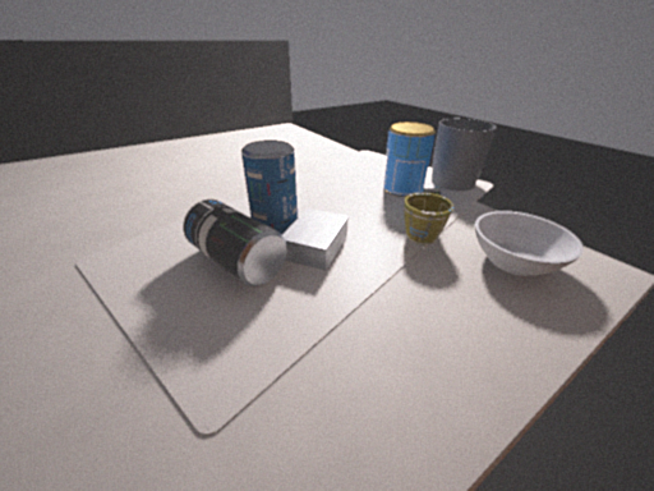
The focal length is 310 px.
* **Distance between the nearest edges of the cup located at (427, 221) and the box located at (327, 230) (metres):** 0.075 metres
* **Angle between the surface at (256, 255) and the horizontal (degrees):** 89 deg
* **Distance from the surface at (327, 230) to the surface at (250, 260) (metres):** 0.112 metres
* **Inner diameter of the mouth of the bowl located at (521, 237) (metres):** 0.107 metres
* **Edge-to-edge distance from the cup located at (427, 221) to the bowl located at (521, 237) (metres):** 0.031 metres
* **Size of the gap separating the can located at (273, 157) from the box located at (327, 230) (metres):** 0.006 metres
